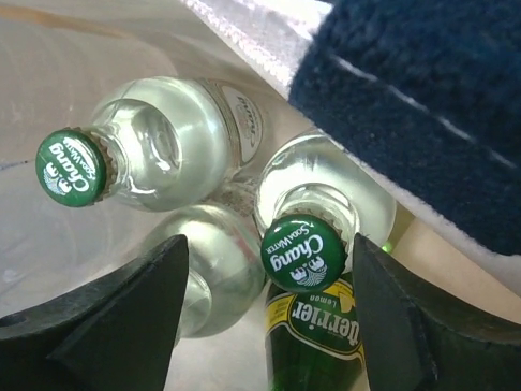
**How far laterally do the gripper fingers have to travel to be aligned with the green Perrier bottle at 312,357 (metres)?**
0.018 m to the right

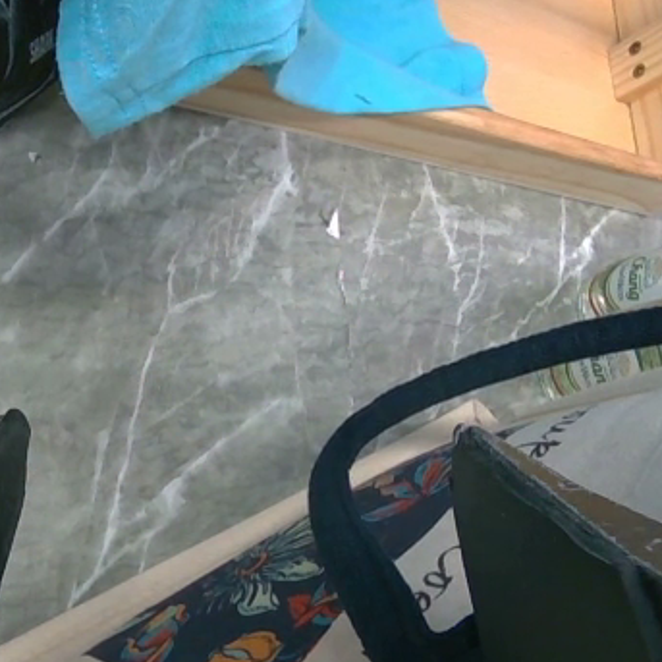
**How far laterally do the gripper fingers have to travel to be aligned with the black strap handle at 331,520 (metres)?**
0.026 m to the right

